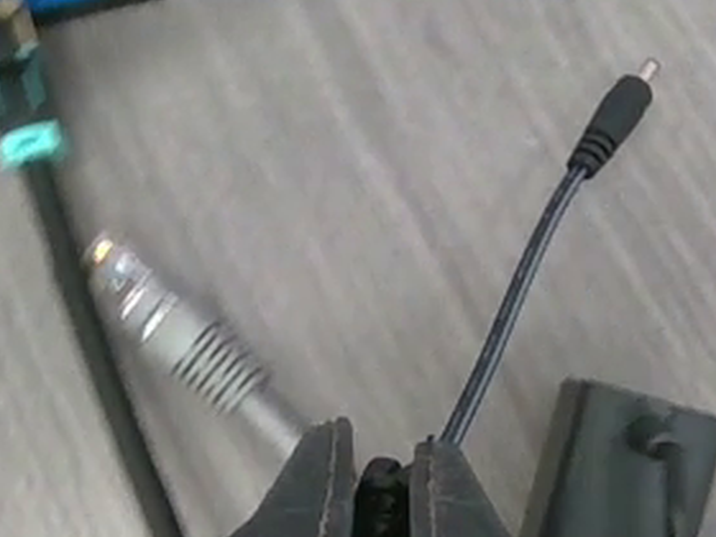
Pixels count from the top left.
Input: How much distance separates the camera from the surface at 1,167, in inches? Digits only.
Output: 9.2
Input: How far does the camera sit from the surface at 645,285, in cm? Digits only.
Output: 22.7
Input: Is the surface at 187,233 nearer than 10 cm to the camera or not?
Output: nope
